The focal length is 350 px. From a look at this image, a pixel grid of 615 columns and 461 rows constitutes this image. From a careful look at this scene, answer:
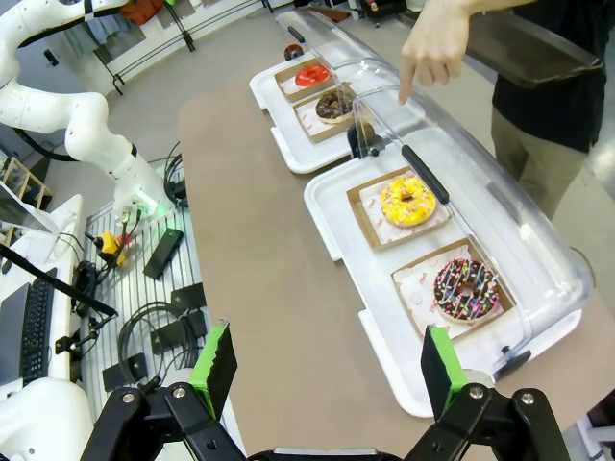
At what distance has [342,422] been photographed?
1.453 feet

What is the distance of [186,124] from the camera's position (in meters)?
0.947

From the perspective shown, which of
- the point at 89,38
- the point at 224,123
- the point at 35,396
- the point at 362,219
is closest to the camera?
the point at 35,396

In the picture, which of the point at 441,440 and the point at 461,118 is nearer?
the point at 441,440

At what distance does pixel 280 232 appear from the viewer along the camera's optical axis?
645 mm

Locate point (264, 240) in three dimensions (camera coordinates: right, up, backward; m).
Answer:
(-0.081, -0.006, -0.645)

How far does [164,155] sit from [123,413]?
7.436ft

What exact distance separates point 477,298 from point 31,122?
3.285ft

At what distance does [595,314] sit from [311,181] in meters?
0.547

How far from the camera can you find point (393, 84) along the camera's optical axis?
1.714ft

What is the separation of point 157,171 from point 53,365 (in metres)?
0.691

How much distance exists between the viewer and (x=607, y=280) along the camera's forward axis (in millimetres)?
1134

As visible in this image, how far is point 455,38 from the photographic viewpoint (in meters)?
0.360

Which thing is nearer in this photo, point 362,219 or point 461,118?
point 362,219

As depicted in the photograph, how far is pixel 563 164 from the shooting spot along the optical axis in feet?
2.304

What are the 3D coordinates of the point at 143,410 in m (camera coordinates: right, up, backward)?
(-0.052, -0.055, -0.093)

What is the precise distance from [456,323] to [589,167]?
1.684m

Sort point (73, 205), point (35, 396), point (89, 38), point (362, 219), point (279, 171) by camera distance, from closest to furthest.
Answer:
point (35, 396) < point (362, 219) < point (279, 171) < point (73, 205) < point (89, 38)

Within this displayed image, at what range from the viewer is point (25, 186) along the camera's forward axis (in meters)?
2.197

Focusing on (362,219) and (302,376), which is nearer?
(302,376)

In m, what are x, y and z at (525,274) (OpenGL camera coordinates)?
(0.218, -0.037, -0.306)

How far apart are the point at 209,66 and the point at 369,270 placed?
8.884 ft

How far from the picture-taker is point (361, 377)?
470 millimetres
